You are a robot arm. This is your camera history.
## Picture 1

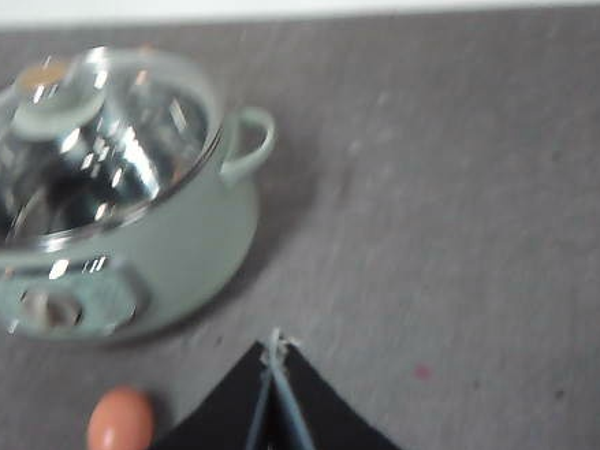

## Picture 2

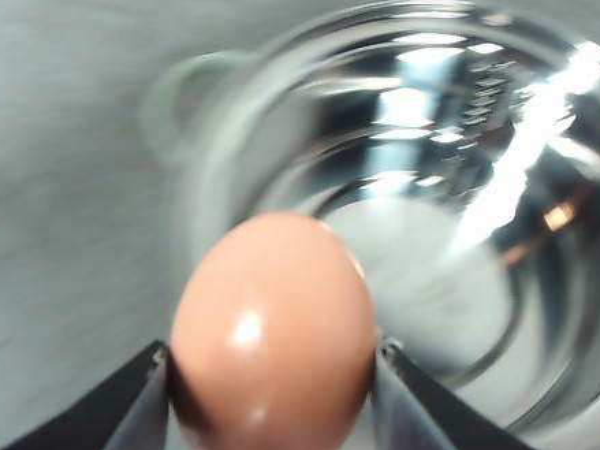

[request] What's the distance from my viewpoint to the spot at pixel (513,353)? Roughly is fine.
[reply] 34 centimetres
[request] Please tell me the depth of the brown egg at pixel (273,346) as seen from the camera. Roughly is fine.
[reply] 11 centimetres
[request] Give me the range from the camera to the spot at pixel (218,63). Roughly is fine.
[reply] 48 centimetres
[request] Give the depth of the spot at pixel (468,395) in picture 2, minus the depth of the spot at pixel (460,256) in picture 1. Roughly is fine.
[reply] -17 centimetres
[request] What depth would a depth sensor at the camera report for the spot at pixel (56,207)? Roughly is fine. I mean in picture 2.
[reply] 43 centimetres
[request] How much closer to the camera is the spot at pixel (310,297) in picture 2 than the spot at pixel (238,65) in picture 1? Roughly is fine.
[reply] 65 centimetres
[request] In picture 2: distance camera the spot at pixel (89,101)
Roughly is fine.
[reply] 46 centimetres
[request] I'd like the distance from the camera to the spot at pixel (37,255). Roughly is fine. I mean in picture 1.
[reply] 40 centimetres
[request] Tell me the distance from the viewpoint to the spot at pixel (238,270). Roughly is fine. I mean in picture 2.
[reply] 12 centimetres
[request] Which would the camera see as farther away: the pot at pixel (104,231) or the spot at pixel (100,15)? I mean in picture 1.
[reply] the spot at pixel (100,15)
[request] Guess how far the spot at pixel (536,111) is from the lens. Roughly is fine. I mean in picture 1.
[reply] 61 centimetres
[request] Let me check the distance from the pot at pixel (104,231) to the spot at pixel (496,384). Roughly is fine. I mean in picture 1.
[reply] 28 centimetres
